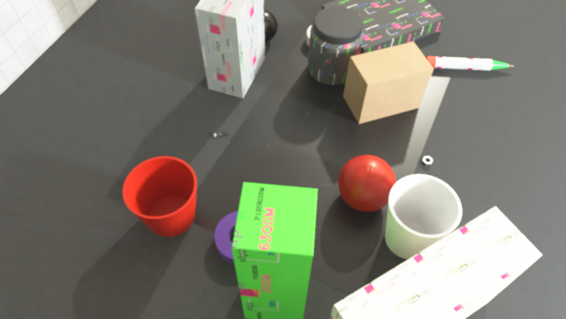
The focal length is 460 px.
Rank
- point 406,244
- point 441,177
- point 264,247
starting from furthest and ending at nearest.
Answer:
point 441,177 → point 406,244 → point 264,247

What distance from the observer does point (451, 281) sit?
16.88 inches

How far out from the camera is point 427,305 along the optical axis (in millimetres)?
416

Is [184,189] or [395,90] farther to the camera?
[395,90]

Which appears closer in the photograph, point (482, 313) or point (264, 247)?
point (264, 247)

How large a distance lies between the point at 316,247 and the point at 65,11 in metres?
0.614

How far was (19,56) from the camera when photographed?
76.3cm

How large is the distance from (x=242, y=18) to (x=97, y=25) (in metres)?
0.355

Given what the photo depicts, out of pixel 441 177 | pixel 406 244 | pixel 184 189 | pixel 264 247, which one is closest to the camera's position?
pixel 264 247

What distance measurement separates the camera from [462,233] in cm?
45.7

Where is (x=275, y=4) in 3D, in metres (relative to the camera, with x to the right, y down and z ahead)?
(-0.014, -0.298, 0.893)

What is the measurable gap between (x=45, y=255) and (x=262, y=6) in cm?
46.5

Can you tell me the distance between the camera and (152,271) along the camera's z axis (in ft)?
1.912

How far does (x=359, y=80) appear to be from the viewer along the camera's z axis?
26.63 inches

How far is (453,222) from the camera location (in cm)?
53.6

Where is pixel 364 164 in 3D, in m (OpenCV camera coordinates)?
(0.104, 0.006, 0.597)

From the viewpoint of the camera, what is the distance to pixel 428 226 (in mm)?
606

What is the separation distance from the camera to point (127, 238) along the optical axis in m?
0.608

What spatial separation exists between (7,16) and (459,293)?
74.0 cm

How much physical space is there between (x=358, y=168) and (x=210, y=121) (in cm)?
25.6

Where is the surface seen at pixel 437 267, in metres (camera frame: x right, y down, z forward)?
(0.145, 0.101, 0.436)

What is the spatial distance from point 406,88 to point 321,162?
0.552 feet

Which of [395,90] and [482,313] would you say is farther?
[395,90]
